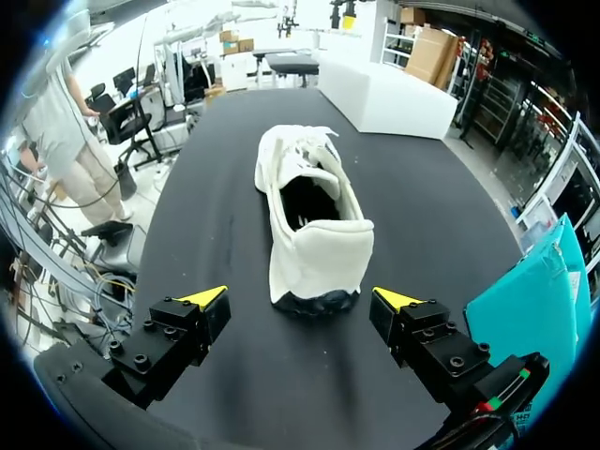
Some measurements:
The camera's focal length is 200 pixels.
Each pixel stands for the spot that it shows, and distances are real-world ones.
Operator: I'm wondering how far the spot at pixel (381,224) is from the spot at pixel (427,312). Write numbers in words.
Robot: eight inches
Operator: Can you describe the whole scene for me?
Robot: A white shoe with a dark sole sits on a dark tabletop, with its heel facing the camera between two black gripper fingers with yellow tips. A white box stands farther back on the table, and a teal object is at the right edge. Around the table is a cluttered, brightly lit workspace with chairs, shelves, cardboard boxes and a person standing on the left.
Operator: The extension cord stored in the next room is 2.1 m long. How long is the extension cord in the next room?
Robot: The extension cord is 2.1 m long.
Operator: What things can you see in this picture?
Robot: I can see a white shoe, a dark table, a white box, a teal object, black and yellow gripper fingers, cardboard boxes, shelves, office chairs and a person.
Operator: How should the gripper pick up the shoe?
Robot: Gently pinch the heel from both sides.
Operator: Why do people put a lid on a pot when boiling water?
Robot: A lid keeps the heat in, so the water boils sooner.
